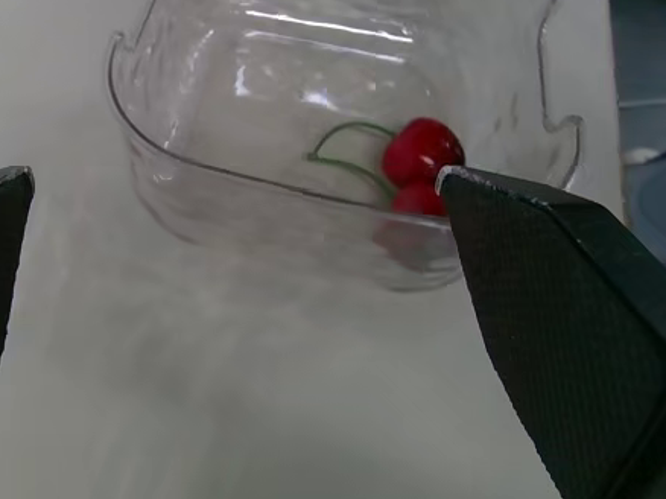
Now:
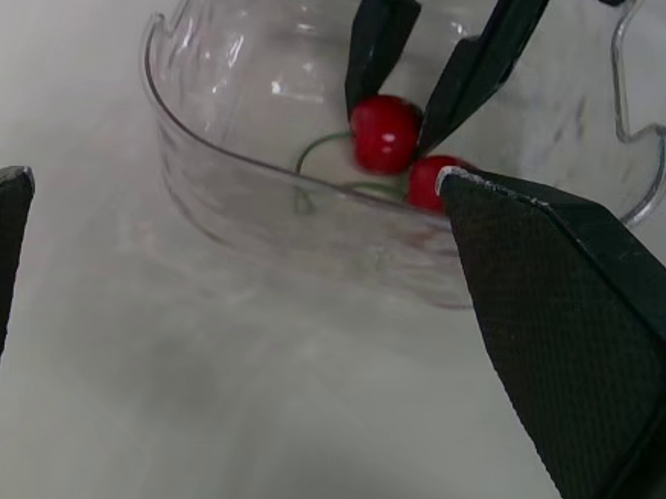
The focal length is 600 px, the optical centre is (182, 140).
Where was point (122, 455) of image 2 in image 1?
[107, 442]
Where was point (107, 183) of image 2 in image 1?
[80, 190]
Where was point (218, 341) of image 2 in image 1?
[191, 332]
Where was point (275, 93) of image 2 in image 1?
[238, 94]
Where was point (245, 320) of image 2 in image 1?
[216, 311]
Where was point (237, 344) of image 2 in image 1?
[209, 334]
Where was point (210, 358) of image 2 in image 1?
[185, 348]
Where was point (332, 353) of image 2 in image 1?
[296, 337]
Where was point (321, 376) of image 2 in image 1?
[287, 358]
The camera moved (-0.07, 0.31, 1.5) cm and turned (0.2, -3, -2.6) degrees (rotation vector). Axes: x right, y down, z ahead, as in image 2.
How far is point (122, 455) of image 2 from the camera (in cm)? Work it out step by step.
In image 1: (107, 442)
Lens distortion: small
With the camera's turn undone = (107, 442) rotated by (-0.2, 3, 2.6) degrees = (125, 440)
Parallax in y = 440 - 455 = -15 px
Pixels from centre = 440 - 140 = 300 px
Depth = (focal length * move down - pixels from centre * move ahead) / parallax = (600 * 0.31 - 300 * 1.5) / (-15) = (186 - 450) / (-15) = -264 / (-15) = 17.6 cm
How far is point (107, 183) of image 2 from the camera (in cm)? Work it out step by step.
In image 1: (80, 190)
Lens distortion: small
With the camera's turn undone = (80, 190) rotated by (-0.2, 3, 2.6) degrees = (110, 188)
Parallax in y = 188 - 183 = 5 px, too small to triangulate
Depth by eye: about 23.0 cm
